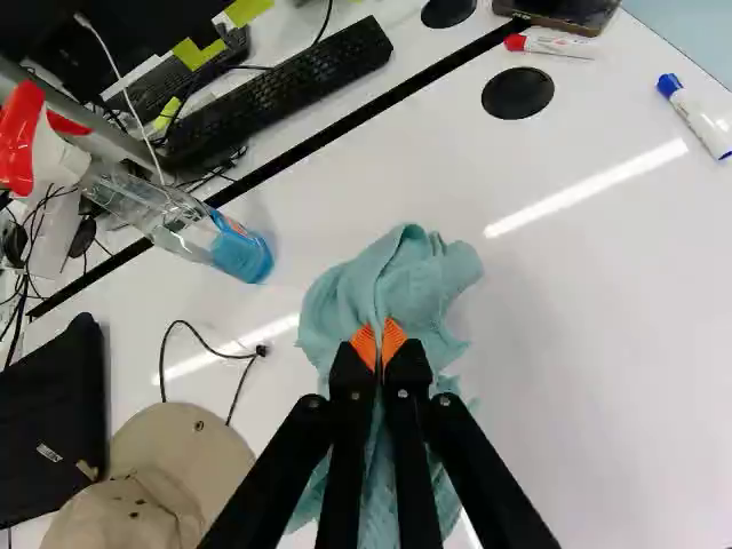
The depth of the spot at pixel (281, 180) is 17.6in.
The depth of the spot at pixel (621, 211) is 11.4in.
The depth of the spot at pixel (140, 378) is 16.4in.
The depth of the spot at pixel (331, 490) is 3.5in.
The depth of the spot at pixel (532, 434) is 10.2in.
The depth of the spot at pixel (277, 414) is 13.3in.
